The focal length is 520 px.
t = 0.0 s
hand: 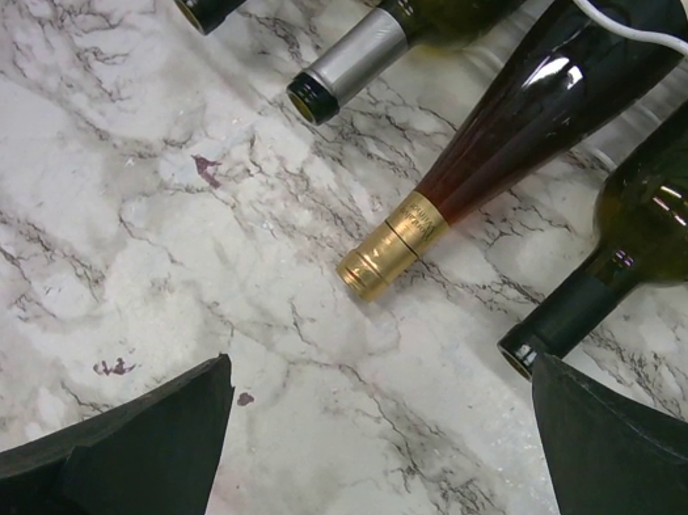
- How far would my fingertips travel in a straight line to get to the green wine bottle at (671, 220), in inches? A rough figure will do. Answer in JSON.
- {"estimate_in": 7}
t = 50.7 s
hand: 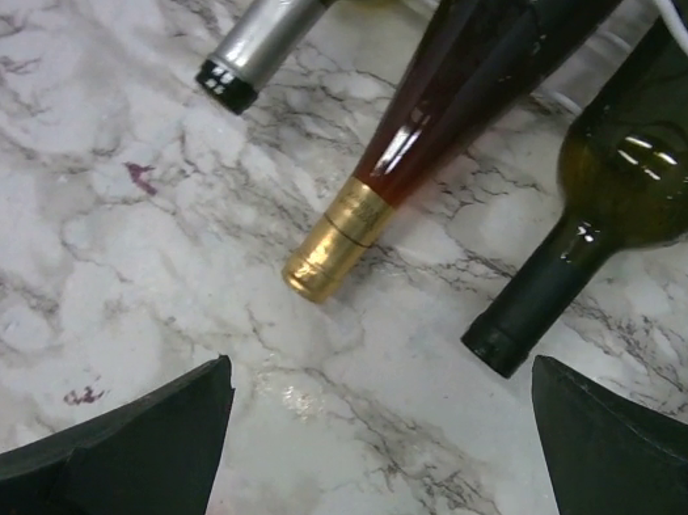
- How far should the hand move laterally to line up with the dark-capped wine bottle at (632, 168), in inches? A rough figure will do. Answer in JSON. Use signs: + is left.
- {"left_in": -4}
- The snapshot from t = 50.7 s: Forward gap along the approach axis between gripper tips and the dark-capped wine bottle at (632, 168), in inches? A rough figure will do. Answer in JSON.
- {"estimate_in": 4}
